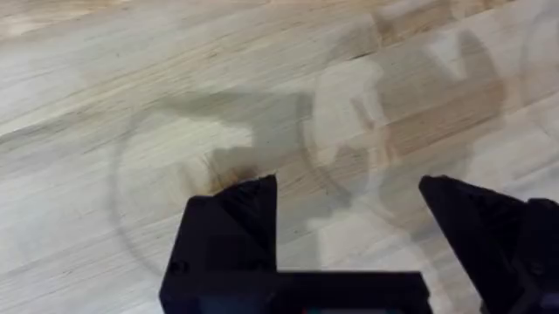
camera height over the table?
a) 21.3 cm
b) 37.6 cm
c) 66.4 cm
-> b)
